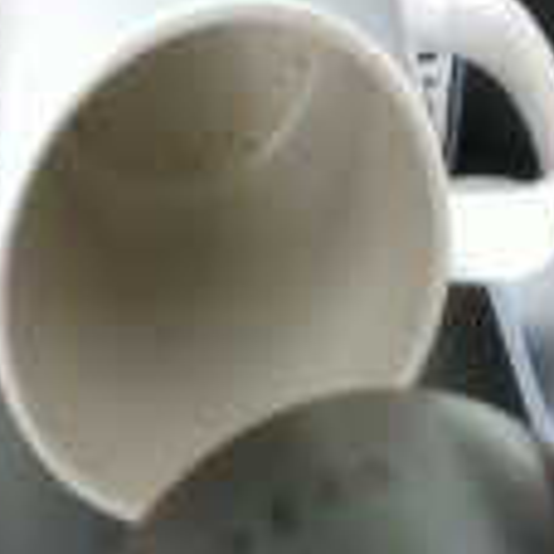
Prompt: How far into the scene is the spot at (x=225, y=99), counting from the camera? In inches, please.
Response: It's roughly 12.7 inches from the lens.

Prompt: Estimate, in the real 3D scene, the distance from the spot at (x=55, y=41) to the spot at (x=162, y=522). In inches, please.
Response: It comes to 4.2 inches.

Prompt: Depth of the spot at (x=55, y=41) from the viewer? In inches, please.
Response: Depth: 9.0 inches.

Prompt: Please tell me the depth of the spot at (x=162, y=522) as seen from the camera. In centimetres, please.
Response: Depth: 13.8 centimetres.

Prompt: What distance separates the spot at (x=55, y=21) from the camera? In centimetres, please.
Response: Close to 23.1 centimetres.

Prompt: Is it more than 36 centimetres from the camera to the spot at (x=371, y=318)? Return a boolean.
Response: false

